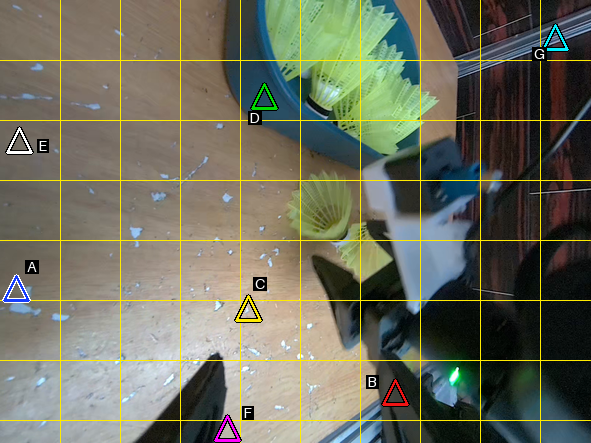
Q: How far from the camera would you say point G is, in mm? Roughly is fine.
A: 594 mm
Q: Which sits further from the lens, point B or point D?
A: point D
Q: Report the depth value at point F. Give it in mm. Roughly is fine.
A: 200 mm
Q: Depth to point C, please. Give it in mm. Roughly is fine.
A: 215 mm
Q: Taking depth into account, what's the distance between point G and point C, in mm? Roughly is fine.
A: 901 mm
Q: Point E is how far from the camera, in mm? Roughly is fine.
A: 123 mm
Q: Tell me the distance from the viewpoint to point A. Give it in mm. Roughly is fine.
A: 122 mm
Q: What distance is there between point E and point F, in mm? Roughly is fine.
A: 226 mm
